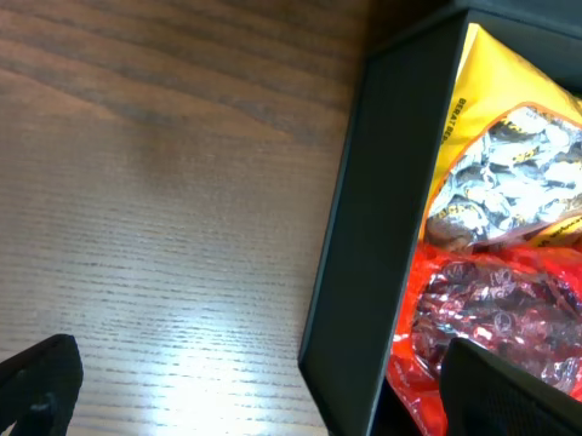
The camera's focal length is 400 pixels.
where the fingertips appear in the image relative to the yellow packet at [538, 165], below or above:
Below
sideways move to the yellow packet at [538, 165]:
Right: 12 centimetres
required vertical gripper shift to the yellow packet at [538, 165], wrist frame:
Up: 2 centimetres
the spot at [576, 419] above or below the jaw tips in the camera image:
Below
